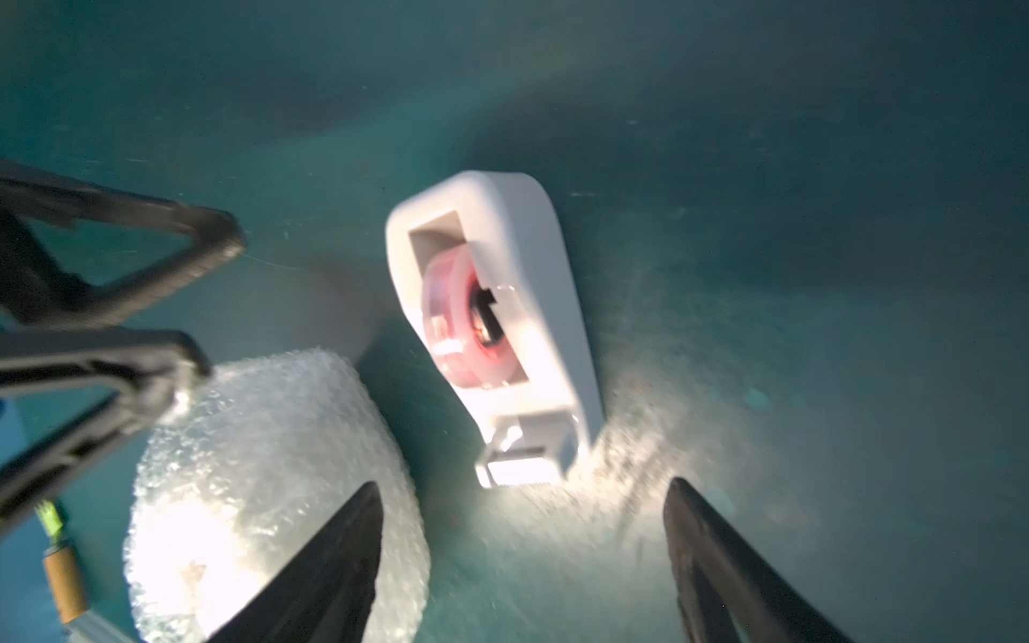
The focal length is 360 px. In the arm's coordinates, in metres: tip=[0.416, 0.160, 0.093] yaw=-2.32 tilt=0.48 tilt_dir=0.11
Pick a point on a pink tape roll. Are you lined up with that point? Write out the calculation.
Pink tape roll: at (477, 360)
Where the gripper would land: (563, 428)
Error right in the image ≈ -0.029 m
Error up in the image ≈ 0.027 m
Image right, in the arm's axes = (cos(yaw), sin(yaw)) = (cos(-2.32), sin(-2.32)) = (-0.681, -0.732)
Image up, in the arm's axes = (-sin(yaw), cos(yaw)) = (0.732, -0.681)
Move = error right * image right + error up * image up = -0.029 * (-0.681, -0.732) + 0.027 * (0.732, -0.681) = (0.040, 0.003) m
New position = tip + move = (0.416, 0.160) + (0.040, 0.003) = (0.456, 0.163) m
Distance to move = sqrt(0.040^2 + 0.003^2) = 0.040 m
Lined up (within 0.02 m)? 0.040 >= 0.02, so no
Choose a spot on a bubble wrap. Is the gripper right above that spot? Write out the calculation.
Bubble wrap: at (248, 472)
Where the gripper would land: (563, 428)
Error right in the image ≈ -0.120 m
Error up in the image ≈ -0.020 m
Image right, in the arm's axes = (cos(yaw), sin(yaw)) = (cos(-2.32), sin(-2.32)) = (-0.681, -0.732)
Image up, in the arm's axes = (-sin(yaw), cos(yaw)) = (0.732, -0.681)
Move = error right * image right + error up * image up = -0.120 * (-0.681, -0.732) + (-0.020) * (0.732, -0.681) = (0.067, 0.101) m
New position = tip + move = (0.416, 0.160) + (0.067, 0.101) = (0.483, 0.261) m
Distance to move = sqrt(0.067^2 + 0.101^2) = 0.121 m
Lined up (within 0.02 m)? 0.121 >= 0.02, so no
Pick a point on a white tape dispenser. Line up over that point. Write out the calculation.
White tape dispenser: at (480, 273)
Where the gripper would land: (563, 428)
Error right in the image ≈ -0.029 m
Error up in the image ≈ 0.058 m
Image right, in the arm's axes = (cos(yaw), sin(yaw)) = (cos(-2.32), sin(-2.32)) = (-0.681, -0.732)
Image up, in the arm's axes = (-sin(yaw), cos(yaw)) = (0.732, -0.681)
Move = error right * image right + error up * image up = -0.029 * (-0.681, -0.732) + 0.058 * (0.732, -0.681) = (0.062, -0.018) m
New position = tip + move = (0.416, 0.160) + (0.062, -0.018) = (0.478, 0.142) m
Distance to move = sqrt(0.062^2 + (-0.018)^2) = 0.065 m
Already lined up (within 0.02 m)? 0.065 >= 0.02, so no
